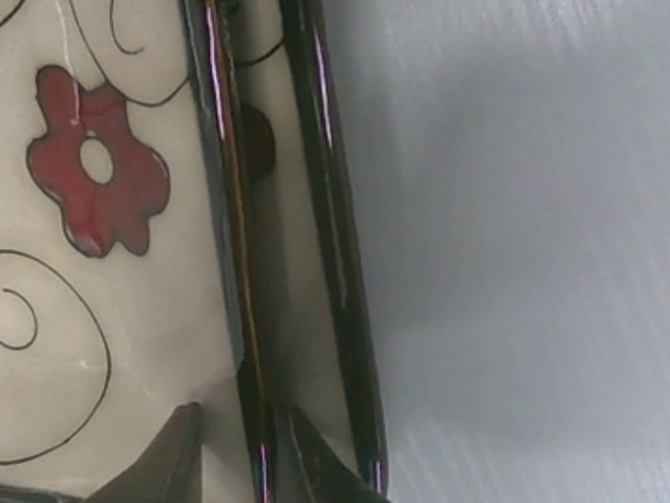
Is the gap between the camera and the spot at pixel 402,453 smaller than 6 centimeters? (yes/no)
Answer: no
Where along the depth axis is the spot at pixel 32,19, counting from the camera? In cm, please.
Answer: 13.4 centimeters
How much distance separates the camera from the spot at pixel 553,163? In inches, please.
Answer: 5.0 inches
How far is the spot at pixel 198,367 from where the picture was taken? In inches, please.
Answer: 5.7 inches
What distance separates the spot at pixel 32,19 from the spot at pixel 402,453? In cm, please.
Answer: 11.4 centimeters
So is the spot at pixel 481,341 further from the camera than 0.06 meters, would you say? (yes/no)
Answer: yes
